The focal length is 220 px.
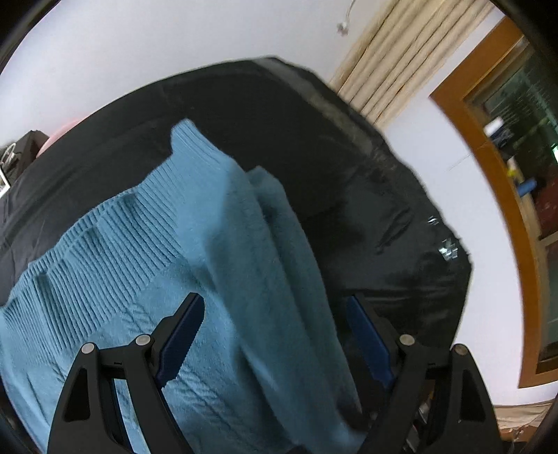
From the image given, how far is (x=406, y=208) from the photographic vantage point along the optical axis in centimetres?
30.4

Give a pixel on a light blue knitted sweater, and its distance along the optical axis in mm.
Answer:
(146, 265), 148 mm

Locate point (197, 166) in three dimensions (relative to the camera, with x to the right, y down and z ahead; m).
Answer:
(-0.062, -0.058, 0.159)

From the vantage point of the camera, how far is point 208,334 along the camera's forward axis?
13.9cm

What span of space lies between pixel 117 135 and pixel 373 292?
0.377 meters

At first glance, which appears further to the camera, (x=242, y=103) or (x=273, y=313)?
(x=242, y=103)

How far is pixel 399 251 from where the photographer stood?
10.54 inches

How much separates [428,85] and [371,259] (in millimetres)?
949

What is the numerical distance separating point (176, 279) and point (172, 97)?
26.8 cm

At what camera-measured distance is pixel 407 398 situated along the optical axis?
4.1 centimetres

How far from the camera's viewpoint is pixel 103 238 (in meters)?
0.146

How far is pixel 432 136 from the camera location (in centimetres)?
69.4

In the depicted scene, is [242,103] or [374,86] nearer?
[242,103]

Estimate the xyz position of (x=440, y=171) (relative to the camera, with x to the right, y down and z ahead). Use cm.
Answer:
(75.6, -31.0, 73.3)

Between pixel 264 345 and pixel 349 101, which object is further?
pixel 349 101

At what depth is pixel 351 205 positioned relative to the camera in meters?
0.265

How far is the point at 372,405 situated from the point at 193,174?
1.032 feet

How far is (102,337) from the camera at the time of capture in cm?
12.0
